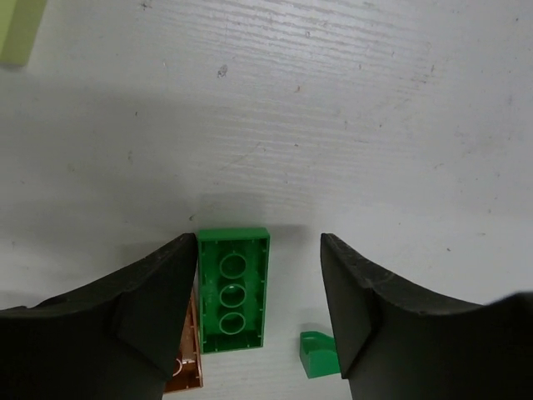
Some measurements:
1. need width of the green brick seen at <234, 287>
31 millimeters
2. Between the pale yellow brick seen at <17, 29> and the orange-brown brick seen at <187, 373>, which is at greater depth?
the orange-brown brick
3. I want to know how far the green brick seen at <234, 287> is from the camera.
154 millimeters
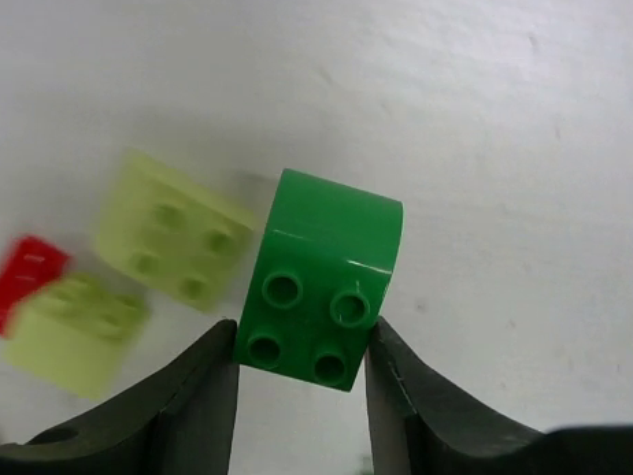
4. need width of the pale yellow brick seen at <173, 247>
35 millimeters
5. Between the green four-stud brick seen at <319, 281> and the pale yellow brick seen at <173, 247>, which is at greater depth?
the pale yellow brick
